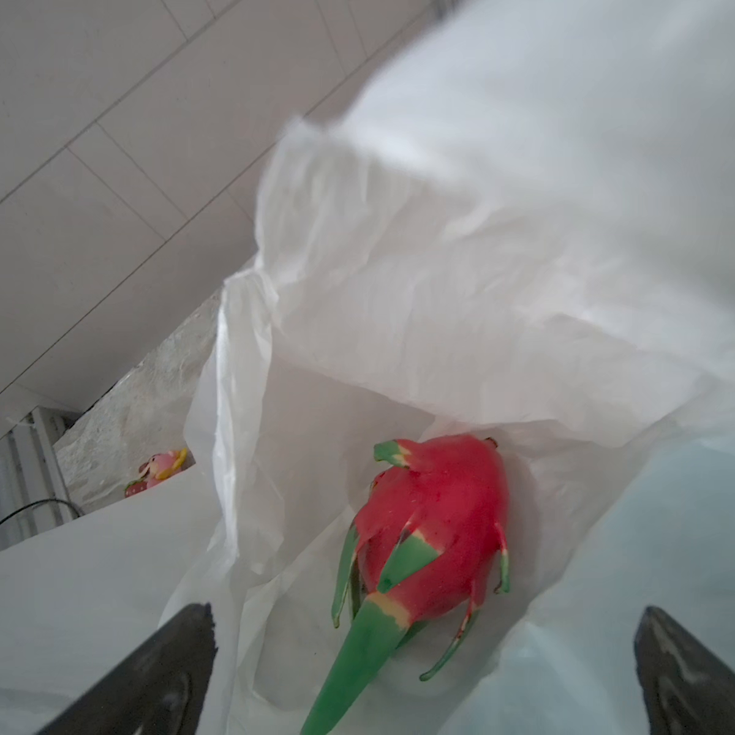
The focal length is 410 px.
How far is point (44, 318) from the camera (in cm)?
48.8
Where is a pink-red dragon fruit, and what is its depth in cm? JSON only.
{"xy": [437, 528], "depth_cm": 23.3}
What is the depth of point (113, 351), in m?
0.558
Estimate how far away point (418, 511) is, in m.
0.236
